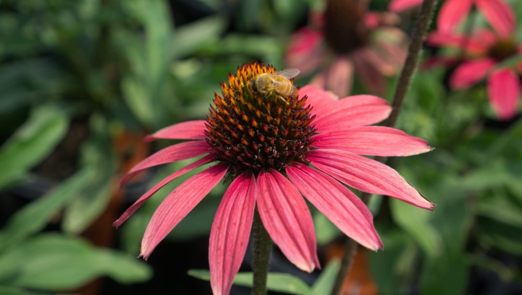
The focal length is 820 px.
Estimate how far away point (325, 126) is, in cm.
26.1
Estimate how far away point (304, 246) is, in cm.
21.7
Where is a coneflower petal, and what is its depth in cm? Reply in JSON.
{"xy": [367, 175], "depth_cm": 23.4}
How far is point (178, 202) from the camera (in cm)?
23.2
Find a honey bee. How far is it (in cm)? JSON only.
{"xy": [276, 83], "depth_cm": 25.0}
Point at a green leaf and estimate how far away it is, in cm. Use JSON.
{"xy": [271, 284], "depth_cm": 25.8}
